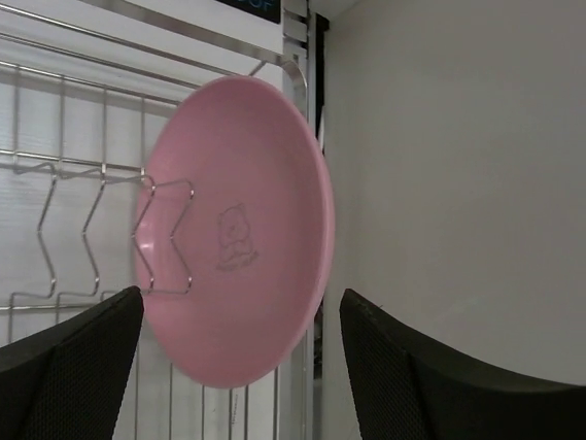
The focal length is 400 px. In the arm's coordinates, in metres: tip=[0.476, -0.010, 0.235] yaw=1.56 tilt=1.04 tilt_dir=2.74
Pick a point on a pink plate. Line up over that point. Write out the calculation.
Pink plate: at (252, 237)
Where the gripper would land: (108, 280)
Error right in the image ≈ 0.064 m
Error up in the image ≈ 0.031 m
Image right, in the arm's axes = (cos(yaw), sin(yaw)) = (cos(1.56), sin(1.56)) = (0.011, 1.000)
Image up, in the arm's axes = (-sin(yaw), cos(yaw)) = (-1.000, 0.011)
Move = error right × image right + error up × image up = 0.064 × (0.011, 1.000) + 0.031 × (-1.000, 0.011) = (-0.030, 0.064) m
New position = tip + move = (0.476, -0.010) + (-0.030, 0.064) = (0.446, 0.054) m
Length of the move = √((-0.030)² + 0.064²) = 0.071 m
Lined up already (within 0.02 m)? 0.071 ≥ 0.02, so no
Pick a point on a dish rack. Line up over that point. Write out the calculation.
Dish rack: at (48, 105)
Where the gripper would land: (108, 280)
Error right in the image ≈ -0.048 m
Error up in the image ≈ 0.134 m
Image right, in the arm's axes = (cos(yaw), sin(yaw)) = (cos(1.56), sin(1.56)) = (0.011, 1.000)
Image up, in the arm's axes = (-sin(yaw), cos(yaw)) = (-1.000, 0.011)
Move = error right × image right + error up × image up = -0.048 × (0.011, 1.000) + 0.134 × (-1.000, 0.011) = (-0.135, -0.047) m
New position = tip + move = (0.476, -0.010) + (-0.135, -0.047) = (0.341, -0.057) m
Length of the move = √((-0.135)² + (-0.047)²) = 0.143 m
Lined up already (within 0.02 m)? 0.143 ≥ 0.02, so no
